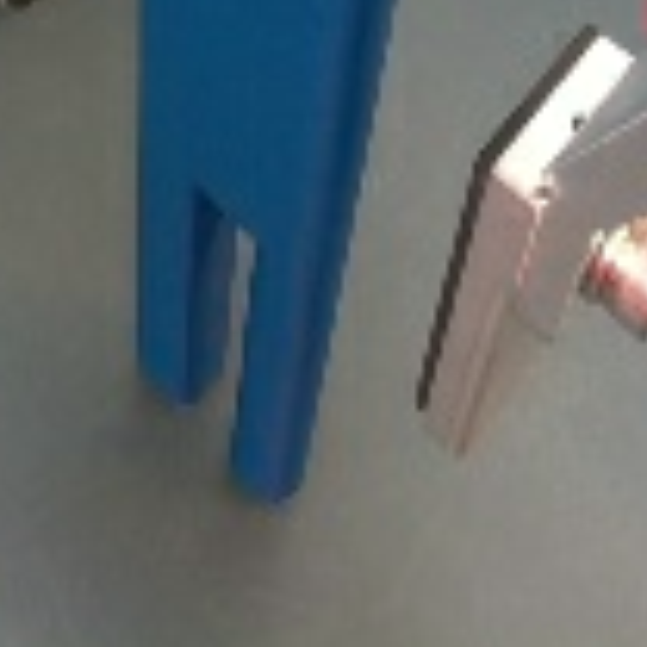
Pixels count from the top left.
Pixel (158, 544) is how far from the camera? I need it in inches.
7.1in

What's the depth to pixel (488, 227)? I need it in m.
0.118m

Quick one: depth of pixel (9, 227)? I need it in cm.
21.1cm

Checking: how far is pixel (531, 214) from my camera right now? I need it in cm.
11.3cm

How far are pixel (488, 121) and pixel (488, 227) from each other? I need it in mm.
139mm

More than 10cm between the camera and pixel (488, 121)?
Yes

